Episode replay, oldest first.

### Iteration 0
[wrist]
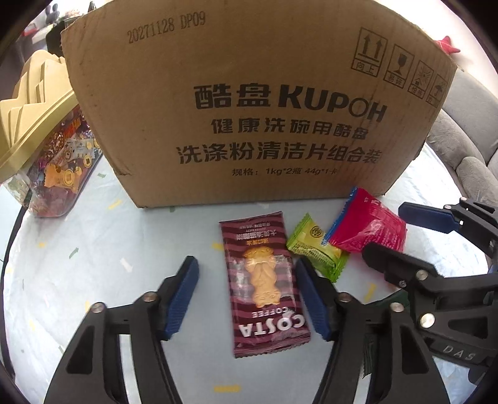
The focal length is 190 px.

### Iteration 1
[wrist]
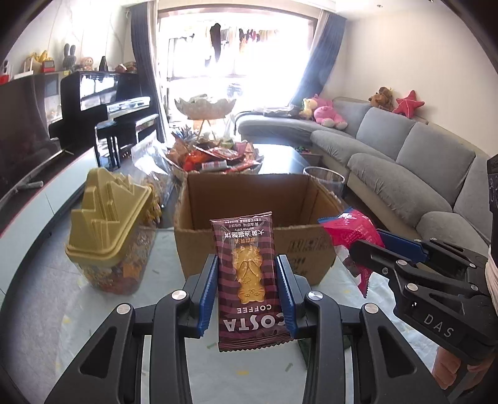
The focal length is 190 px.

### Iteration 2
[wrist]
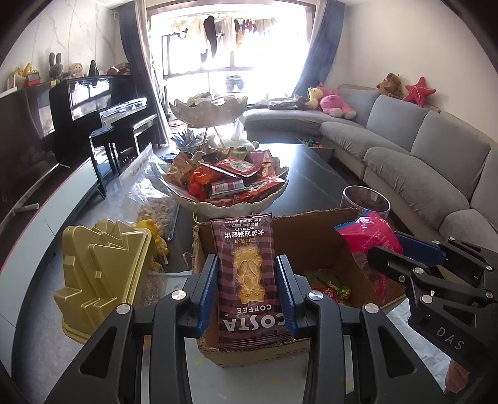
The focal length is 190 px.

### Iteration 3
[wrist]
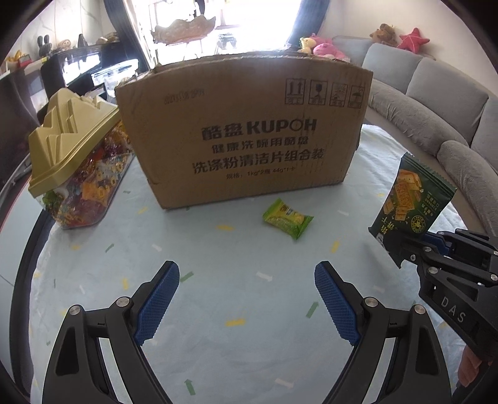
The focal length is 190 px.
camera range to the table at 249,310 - 14.1 cm
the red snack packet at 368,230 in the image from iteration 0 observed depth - 10.9 cm
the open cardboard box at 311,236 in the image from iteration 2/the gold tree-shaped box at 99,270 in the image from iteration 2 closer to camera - The gold tree-shaped box
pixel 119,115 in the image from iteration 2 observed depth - 123.4 cm
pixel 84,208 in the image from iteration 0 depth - 14.6 cm
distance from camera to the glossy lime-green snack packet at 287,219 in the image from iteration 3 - 18.1 cm
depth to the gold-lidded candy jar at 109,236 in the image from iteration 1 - 22.6 cm
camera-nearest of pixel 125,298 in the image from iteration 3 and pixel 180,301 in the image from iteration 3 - Pixel 125,298 in the image from iteration 3
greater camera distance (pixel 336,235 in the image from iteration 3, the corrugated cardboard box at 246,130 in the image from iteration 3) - Pixel 336,235 in the image from iteration 3
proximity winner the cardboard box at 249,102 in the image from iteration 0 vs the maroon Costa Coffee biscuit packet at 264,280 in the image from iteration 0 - The cardboard box
